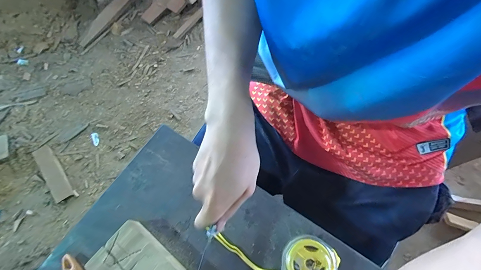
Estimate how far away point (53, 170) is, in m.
1.14
